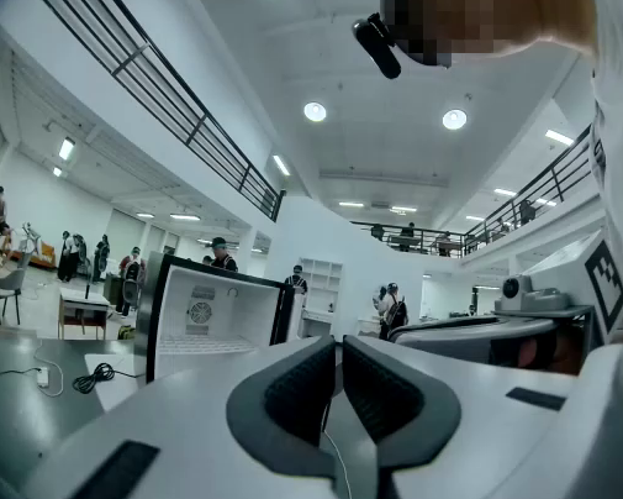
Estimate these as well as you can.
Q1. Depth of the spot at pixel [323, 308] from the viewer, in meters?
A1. 3.947

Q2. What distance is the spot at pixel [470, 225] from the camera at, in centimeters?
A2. 477.5

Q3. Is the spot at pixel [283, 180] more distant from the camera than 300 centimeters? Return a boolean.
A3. True

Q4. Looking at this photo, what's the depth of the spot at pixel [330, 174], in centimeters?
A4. 557.2

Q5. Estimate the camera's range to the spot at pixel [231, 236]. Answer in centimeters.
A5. 469.2

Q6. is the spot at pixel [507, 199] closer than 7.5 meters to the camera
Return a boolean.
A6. True

